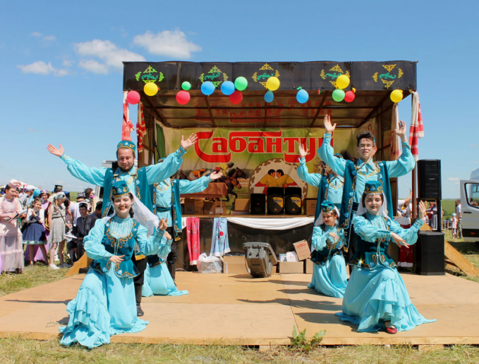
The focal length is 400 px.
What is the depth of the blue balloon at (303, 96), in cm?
735.2
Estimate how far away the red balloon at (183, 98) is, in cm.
737.1
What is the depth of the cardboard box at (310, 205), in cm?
888.3
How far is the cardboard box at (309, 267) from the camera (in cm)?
725.4
